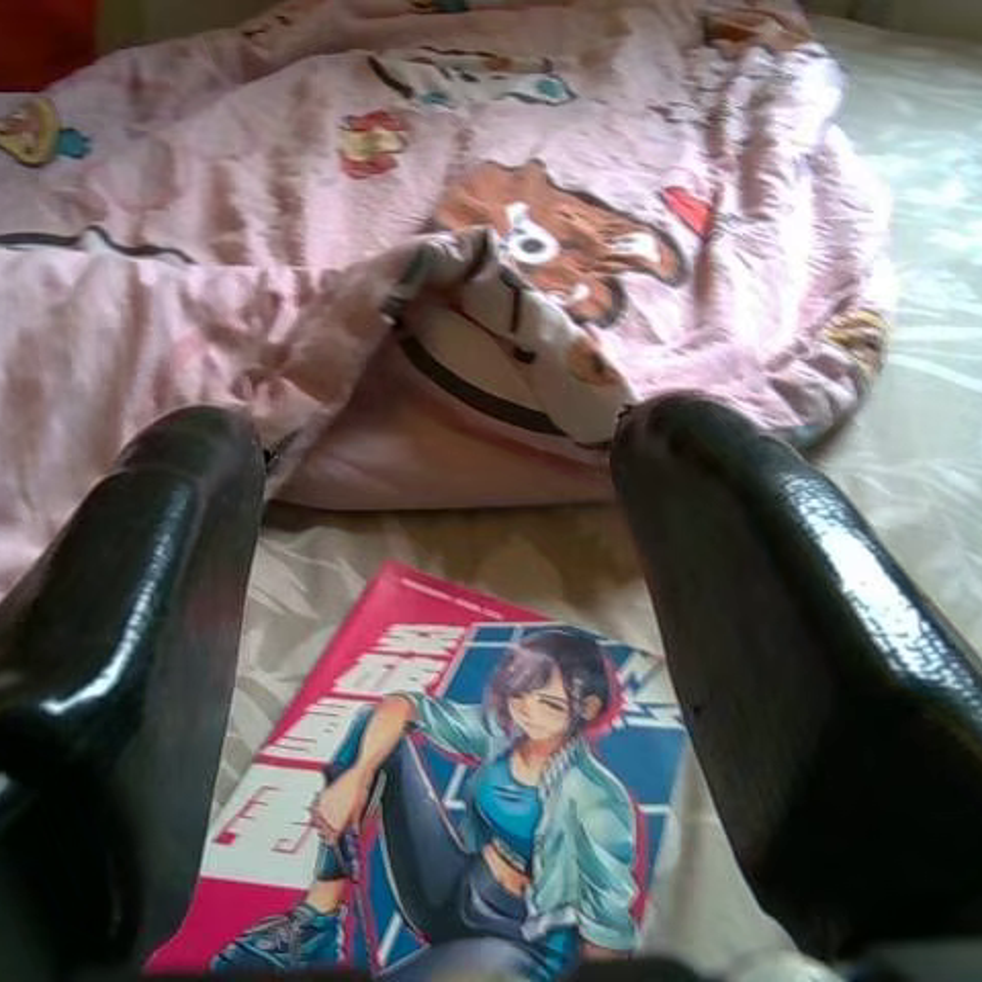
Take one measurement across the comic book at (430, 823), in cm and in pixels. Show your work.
Physical span ~ 14.5 cm
Endpoints: (254, 760), (645, 900)
Apparent span = sqrt((645 - 254)**2 + (900 - 760)**2) = 415 px
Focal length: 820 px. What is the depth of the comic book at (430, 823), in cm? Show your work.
Depth = focal length * physical span / apparent span = 820 * 14.5 / 415 = 28.7 cm
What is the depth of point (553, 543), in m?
0.403
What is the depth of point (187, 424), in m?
0.088
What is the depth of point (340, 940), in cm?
25.9
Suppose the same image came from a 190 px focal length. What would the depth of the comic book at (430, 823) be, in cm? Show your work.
Depth = focal length * physical span / apparent span = 190 * 14.5 / 415 = 6.6 cm
